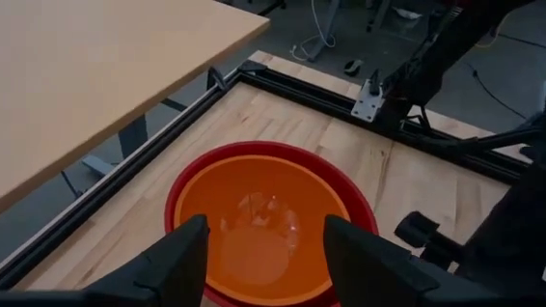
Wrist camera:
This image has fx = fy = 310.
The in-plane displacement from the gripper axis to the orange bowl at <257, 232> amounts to 1 cm to the right and 18 cm down.
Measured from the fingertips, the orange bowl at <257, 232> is 36 cm away.
